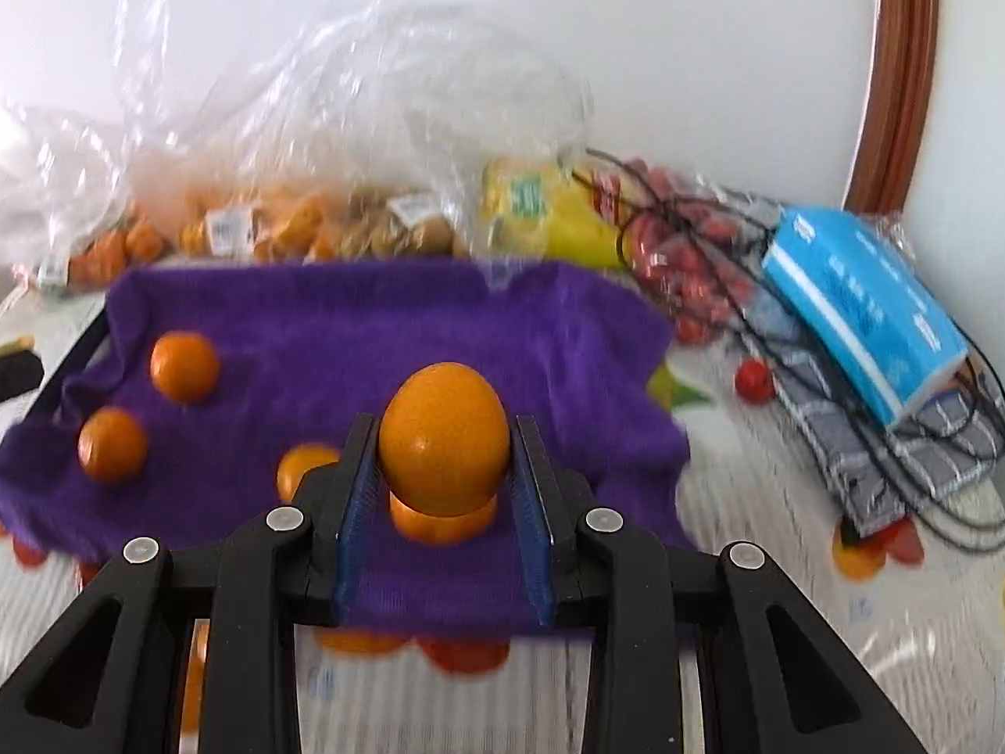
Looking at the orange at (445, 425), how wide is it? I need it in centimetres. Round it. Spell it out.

three centimetres

